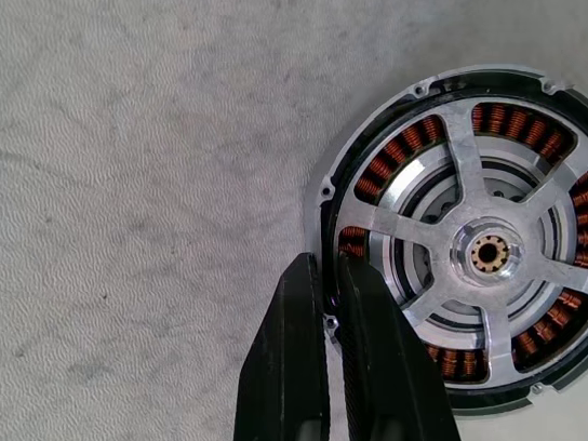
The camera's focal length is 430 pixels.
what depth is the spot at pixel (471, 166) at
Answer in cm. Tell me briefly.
I'd say 10.0 cm.

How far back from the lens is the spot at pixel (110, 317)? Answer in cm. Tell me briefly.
Approximately 11.9 cm.

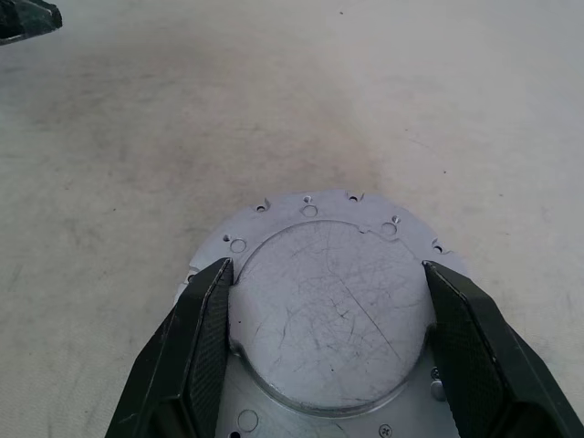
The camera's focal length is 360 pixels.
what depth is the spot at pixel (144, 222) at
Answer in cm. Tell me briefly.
I'd say 14.8 cm.

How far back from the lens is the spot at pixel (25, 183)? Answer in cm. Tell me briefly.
Approximately 15.9 cm.

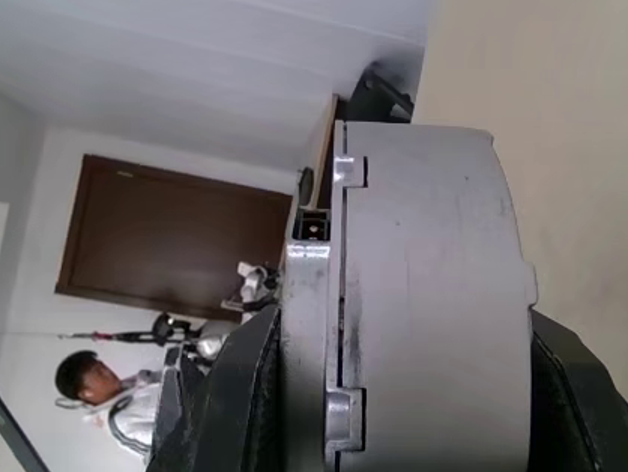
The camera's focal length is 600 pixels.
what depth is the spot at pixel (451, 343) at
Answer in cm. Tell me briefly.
I'd say 7.2 cm.

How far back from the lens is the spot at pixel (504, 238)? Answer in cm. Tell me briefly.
Approximately 7.9 cm.

